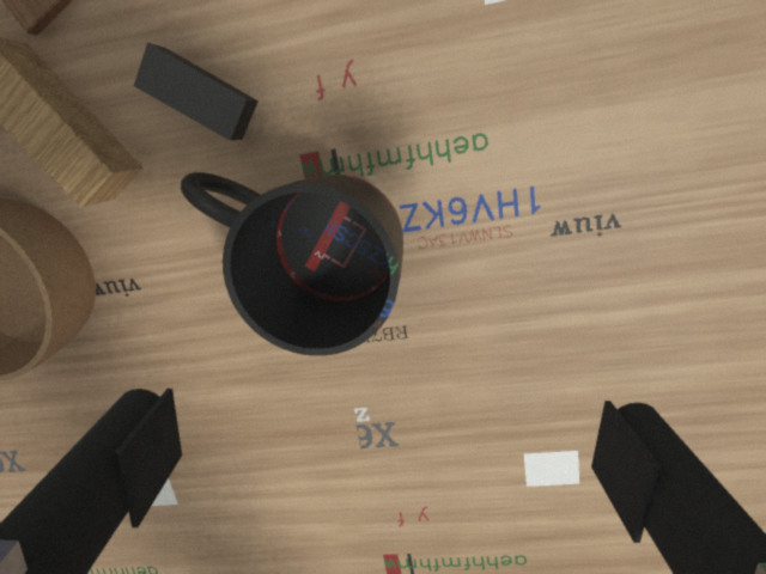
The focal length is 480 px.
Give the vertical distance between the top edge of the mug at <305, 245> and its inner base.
approx. 0.071 metres
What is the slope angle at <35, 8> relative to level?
approx. 0°
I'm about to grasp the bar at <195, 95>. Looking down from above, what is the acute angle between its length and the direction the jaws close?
approx. 27°
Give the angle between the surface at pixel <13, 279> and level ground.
approx. 0°
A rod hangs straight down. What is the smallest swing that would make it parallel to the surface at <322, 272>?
approx. 90°
